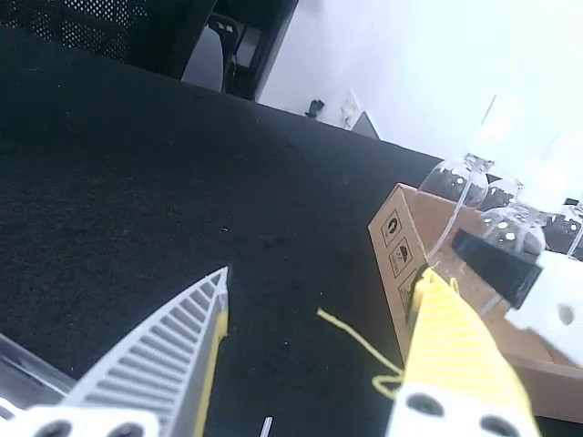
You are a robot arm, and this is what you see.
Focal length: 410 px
What is the distance between the camera and the spot at pixel (x=259, y=259)? Give it in millimeters. No need to be exact.
299 millimeters.
Distance between the spot at pixel (x=435, y=102) and the spot at pixel (x=404, y=239) please
Give it in millimeters. No need to be exact.
967 millimeters.
Would you say the spot at pixel (x=344, y=135) lies more than 300 millimeters from where the camera is?
Yes.
What's the range from the camera to the spot at pixel (x=144, y=119)? Give it in millimeters. No need to be exact.
375 millimeters.
Checking: how far is the spot at pixel (x=404, y=239) from my camera right now? Give it in millimeters. No need to be exact.
315 millimeters.
Quick one: depth of the spot at pixel (x=22, y=34)? Give it in millimeters. No need to be exact.
405 millimeters.
